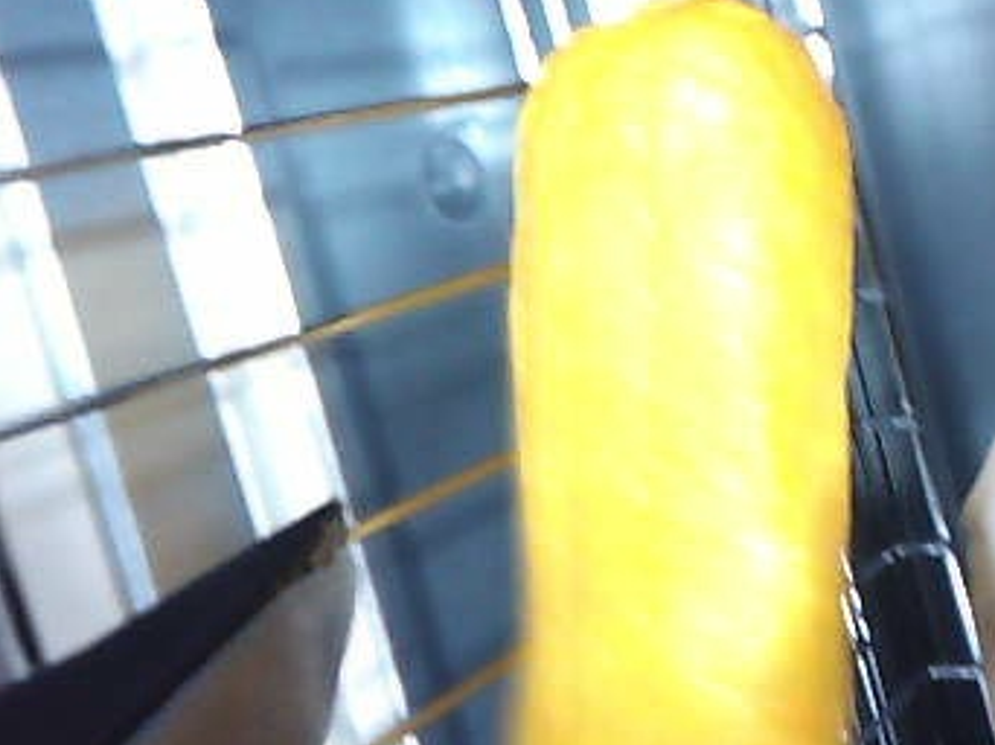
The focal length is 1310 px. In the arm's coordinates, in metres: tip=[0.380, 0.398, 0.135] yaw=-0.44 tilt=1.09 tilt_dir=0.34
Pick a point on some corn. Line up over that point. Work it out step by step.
Corn: pixel (679, 496)
Spot straight below the gripper: (670, 537)
Gap right in the picture ≈ -0.015 m
Gap up in the picture ≈ 0.001 m
Picture right, in the arm's axes = (cos(yaw), sin(yaw)) = (cos(-0.44), sin(-0.44)) = (0.905, -0.426)
Picture up, in the arm's axes = (-sin(yaw), cos(yaw)) = (0.426, 0.905)
Move = gap right × picture right + gap up × picture up = -0.015 × (0.905, -0.426) + 0.001 × (0.426, 0.905) = (-0.013, 0.007) m
Goal = tip + move = (0.380, 0.398) + (-0.013, 0.007) = (0.367, 0.405) m
Length of the move = √((-0.013)² + 0.007²) = 0.015 m
Lined up to begin with (within 0.02 m)? 0.015 < 0.02, so yes
